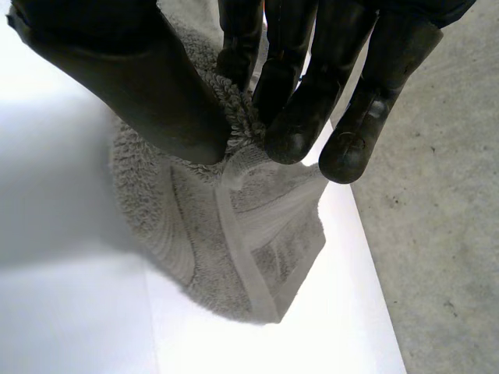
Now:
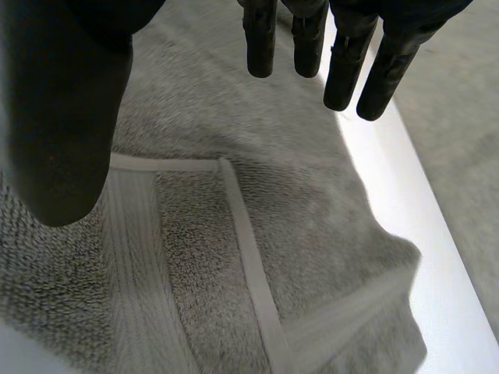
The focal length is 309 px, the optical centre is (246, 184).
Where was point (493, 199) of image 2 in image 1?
[383, 156]
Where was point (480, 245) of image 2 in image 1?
[371, 194]
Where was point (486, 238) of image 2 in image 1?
[376, 188]
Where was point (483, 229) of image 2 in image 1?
[374, 181]
